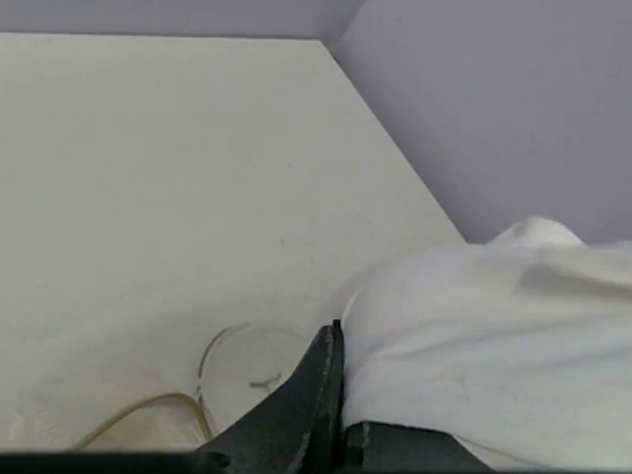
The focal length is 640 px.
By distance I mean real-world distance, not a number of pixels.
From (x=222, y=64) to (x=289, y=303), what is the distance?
0.34m

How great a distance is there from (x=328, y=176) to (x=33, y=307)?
38.6 centimetres

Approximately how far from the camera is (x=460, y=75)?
87.1 centimetres

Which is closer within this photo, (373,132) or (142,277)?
(142,277)

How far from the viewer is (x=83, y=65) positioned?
0.68 meters

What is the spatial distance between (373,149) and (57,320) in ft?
1.63

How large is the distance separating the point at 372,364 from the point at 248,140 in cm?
65.5

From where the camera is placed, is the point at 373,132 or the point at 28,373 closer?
the point at 28,373

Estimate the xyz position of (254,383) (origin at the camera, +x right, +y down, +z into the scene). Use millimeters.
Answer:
(-53, 130, 568)

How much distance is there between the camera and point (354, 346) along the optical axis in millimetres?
129

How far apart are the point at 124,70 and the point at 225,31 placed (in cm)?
17.5

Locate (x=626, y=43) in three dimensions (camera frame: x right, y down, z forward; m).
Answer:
(0.360, -0.226, 0.714)

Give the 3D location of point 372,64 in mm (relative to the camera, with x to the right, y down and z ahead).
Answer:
(86, -260, 969)

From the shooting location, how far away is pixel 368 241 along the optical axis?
760mm

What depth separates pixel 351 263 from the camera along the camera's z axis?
0.72m

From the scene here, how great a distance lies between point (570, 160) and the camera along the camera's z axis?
0.79 m

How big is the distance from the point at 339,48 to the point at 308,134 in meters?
0.25

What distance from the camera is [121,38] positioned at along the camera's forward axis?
0.74 meters

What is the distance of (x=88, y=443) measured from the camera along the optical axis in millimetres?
466

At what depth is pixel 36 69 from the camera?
2.129ft

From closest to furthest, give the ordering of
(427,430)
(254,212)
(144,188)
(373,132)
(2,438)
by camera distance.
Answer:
1. (427,430)
2. (2,438)
3. (144,188)
4. (254,212)
5. (373,132)

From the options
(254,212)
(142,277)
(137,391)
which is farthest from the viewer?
(254,212)

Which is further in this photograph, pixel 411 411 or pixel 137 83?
pixel 137 83
